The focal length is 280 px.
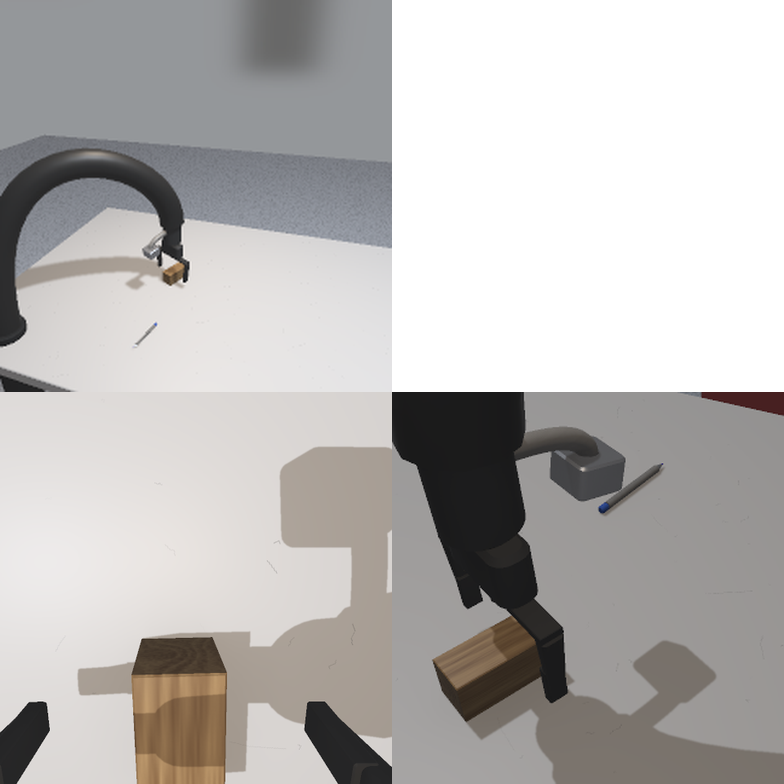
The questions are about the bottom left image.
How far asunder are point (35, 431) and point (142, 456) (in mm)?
45

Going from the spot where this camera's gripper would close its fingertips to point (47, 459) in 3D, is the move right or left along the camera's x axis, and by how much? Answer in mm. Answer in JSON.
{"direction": "left", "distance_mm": 54}

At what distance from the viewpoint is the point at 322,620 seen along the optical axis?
5.36 inches

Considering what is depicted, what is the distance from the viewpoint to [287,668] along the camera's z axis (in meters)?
0.139

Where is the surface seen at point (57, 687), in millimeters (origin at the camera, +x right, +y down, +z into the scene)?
(-68, 48, 131)

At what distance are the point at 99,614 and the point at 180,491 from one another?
0.066 metres

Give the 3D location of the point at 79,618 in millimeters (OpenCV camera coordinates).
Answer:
(-54, 14, 125)

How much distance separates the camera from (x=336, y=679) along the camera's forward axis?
14.3 centimetres

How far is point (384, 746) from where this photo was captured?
0.499 feet

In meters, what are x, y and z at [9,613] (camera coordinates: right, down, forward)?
(-0.086, 0.011, 0.122)

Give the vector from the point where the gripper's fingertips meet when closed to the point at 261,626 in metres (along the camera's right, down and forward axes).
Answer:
(0.039, -0.033, 0.023)

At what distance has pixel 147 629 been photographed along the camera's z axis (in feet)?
0.424

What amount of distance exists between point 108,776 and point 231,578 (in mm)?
121

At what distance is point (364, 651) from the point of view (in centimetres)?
14.1

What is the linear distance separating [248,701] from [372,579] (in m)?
0.083

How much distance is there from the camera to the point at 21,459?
0.364 ft

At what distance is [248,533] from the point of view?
125mm

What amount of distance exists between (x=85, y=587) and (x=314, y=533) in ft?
0.349

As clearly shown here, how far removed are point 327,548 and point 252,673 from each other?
0.223ft

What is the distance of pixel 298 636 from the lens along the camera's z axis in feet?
0.448
